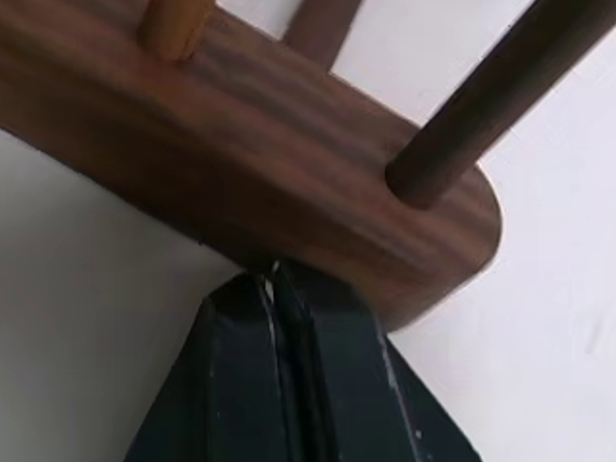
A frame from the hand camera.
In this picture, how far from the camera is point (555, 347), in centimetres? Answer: 11.7 cm
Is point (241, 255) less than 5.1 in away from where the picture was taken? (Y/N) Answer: Y
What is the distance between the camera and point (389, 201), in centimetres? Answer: 9.5 cm
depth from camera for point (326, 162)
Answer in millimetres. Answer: 94 mm
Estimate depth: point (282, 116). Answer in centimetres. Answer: 9.4 cm
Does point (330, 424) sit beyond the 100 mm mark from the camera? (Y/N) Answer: N
